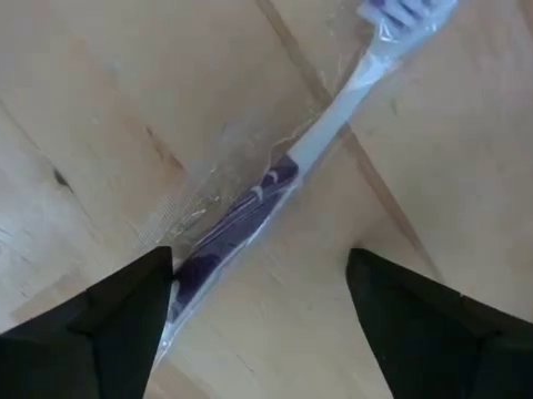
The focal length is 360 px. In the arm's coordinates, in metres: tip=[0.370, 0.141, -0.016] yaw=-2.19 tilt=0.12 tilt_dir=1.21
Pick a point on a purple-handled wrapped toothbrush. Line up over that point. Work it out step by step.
Purple-handled wrapped toothbrush: at (254, 211)
Where the gripper would land: (264, 262)
Offset right in the image: about -0.003 m
Offset up in the image: about 0.020 m
Image right, in the arm's axes = (cos(yaw), sin(yaw)) = (cos(-2.19), sin(-2.19)) = (-0.580, -0.814)
Image up, in the arm's axes = (-sin(yaw), cos(yaw)) = (0.814, -0.580)
Move = offset right * image right + offset up * image up = -0.003 * (-0.580, -0.814) + 0.020 * (0.814, -0.580) = (0.018, -0.009) m
Target = tip + move = (0.370, 0.141) + (0.018, -0.009) = (0.388, 0.132) m
Length of the move = sqrt(0.018^2 + (-0.009)^2) = 0.02012 m
Lined up before moving (within 0.02 m)? 0.02012 >= 0.02, so no
